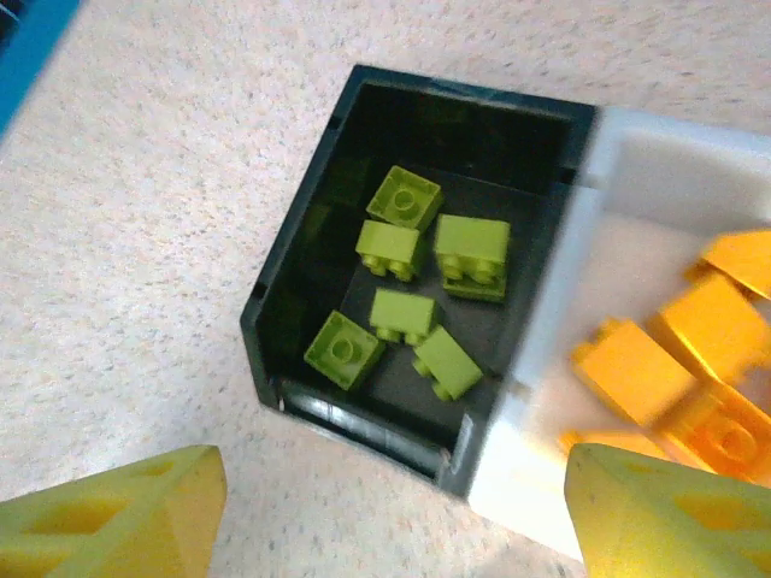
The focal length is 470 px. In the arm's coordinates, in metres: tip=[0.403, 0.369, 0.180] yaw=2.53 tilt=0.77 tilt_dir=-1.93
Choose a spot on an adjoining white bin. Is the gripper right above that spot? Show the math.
Adjoining white bin: pixel (542, 363)
Spot straight below the gripper: (454, 449)
Offset right in the image ≈ 0.036 m
Offset up in the image ≈ 0.032 m
Image right, in the arm's axes = (cos(yaw), sin(yaw)) = (cos(2.53), sin(2.53)) = (-0.819, 0.574)
Image up, in the arm's axes = (-sin(yaw), cos(yaw)) = (-0.574, -0.819)
Move = offset right × image right + offset up × image up = 0.036 × (-0.819, 0.574) + 0.032 × (-0.574, -0.819) = (-0.048, -0.006) m
Goal = tip + move = (0.403, 0.369) + (-0.048, -0.006) = (0.355, 0.363) m
Length of the move = √((-0.048)² + (-0.006)²) = 0.048 m
Lined up (within 0.02 m)? 0.048 ≥ 0.02, so no
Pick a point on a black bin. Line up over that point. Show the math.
Black bin: pixel (271, 326)
Spot straight below the gripper: (454, 449)
Offset right in the image ≈ -0.086 m
Offset up in the image ≈ 0.056 m
Image right, in the arm's axes = (cos(yaw), sin(yaw)) = (cos(2.53), sin(2.53)) = (-0.819, 0.574)
Image up, in the arm's axes = (-sin(yaw), cos(yaw)) = (-0.574, -0.819)
Move = offset right × image right + offset up × image up = -0.086 × (-0.819, 0.574) + 0.056 × (-0.574, -0.819) = (0.038, -0.095) m
Goal = tip + move = (0.403, 0.369) + (0.038, -0.095) = (0.441, 0.274) m
Length of the move = √(0.038² + (-0.095)²) = 0.102 m
Lined up before moving (within 0.02 m)? 0.102 ≥ 0.02, so no
